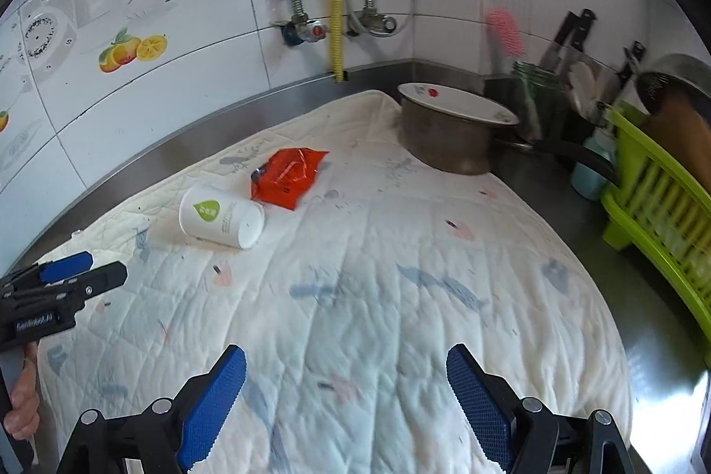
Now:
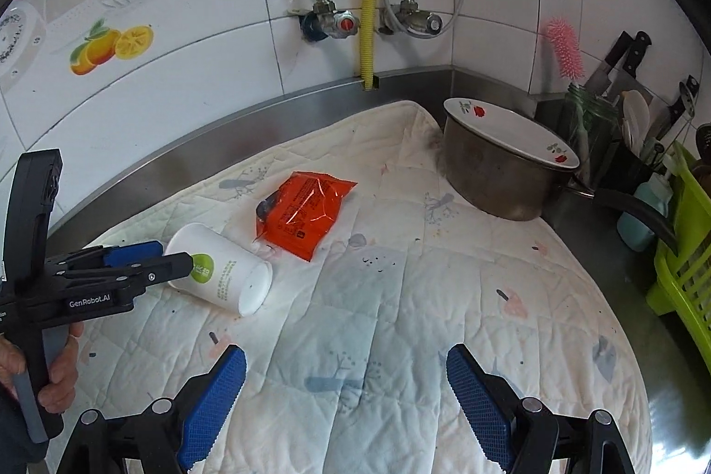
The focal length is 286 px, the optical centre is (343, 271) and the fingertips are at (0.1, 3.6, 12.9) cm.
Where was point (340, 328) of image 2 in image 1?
[317, 251]
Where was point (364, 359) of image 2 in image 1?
[336, 271]
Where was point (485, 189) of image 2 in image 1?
[436, 149]
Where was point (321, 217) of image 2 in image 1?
[302, 178]
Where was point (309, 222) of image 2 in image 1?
[293, 182]
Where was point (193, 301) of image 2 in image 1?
[200, 246]
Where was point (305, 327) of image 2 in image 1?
[290, 253]
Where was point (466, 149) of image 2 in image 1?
[418, 120]
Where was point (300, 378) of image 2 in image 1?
[286, 288]
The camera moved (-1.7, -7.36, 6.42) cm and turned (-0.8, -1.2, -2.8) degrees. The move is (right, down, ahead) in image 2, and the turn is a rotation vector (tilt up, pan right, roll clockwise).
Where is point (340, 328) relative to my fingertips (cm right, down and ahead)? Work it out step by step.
Same point in image 1: (317, 251)
Lens distortion: small
Without the rotation = (317, 251) rotated by (0.8, 1.2, 2.8) degrees = (324, 246)
Parallax in y = 246 - 328 = -82 px
Pixels from centre = 246 - 271 = -25 px
Depth = (focal length · move down - pixels from centre · move ahead) / parallax = (286 · (-7.36) - (-25) · 6.42) / (-82) = (-2104.96 - (-160.5)) / (-82) = -1944.46 / (-82) = 23.7 cm
Right of the camera = (x - centre x) · depth / focal length = (340 - 343) · 23.7 / 286 = -0.2 cm
Down from the camera = (y - centre y) · depth / focal length = (328 - 271) · 23.7 / 286 = 4.7 cm
From the fingertips = (right, down, depth) - fingertips = (-0.2, 4.7, 23.7) - (0.1, 3.6, 12.9) = (-0.3, 1.1, 10.8) cm
Between the fingers? no
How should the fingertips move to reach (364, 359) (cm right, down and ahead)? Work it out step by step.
Same point in image 1: (336, 271)
Lens distortion: small
Without the rotation = (336, 271) rotated by (0.8, 1.2, 2.8) degrees = (342, 267)
Parallax in y = 267 - 359 = -92 px
Pixels from centre = 267 - 271 = -4 px
Depth = (focal length · move down - pixels from centre · move ahead) / parallax = (286 · (-7.36) - (-4) · 6.42) / (-92) = (-2104.96 - (-25.68)) / (-92) = -2079.28 / (-92) = 22.6 cm
Right of the camera ≈ 1.7 cm
Down from the camera ≈ 7.2 cm
From the fingertips = (right, down, depth) - fingertips = (1.7, 7.2, 22.6) - (0.1, 3.6, 12.9) = (1.6, 3.6, 9.7) cm
Between the fingers? no
